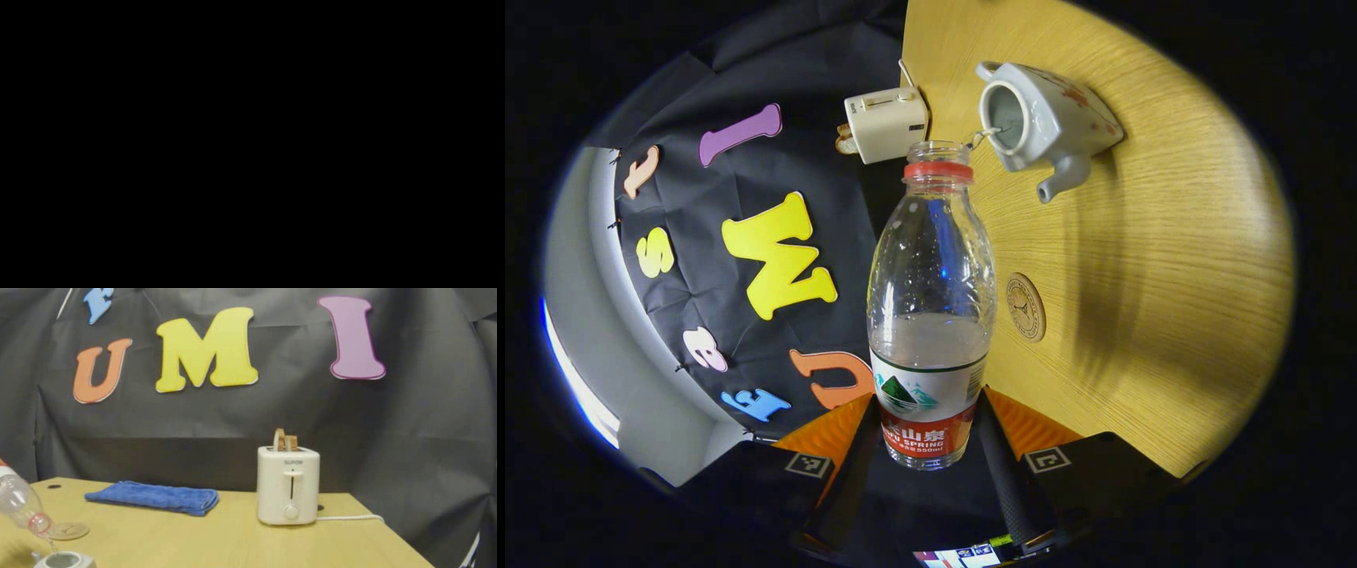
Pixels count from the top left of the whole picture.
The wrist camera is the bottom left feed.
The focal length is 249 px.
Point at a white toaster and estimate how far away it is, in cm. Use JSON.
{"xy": [289, 484], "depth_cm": 46.4}
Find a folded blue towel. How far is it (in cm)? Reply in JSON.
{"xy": [154, 496], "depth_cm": 62.5}
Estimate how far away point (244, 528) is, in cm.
48.4
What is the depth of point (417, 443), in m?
0.53
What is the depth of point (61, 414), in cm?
93.9
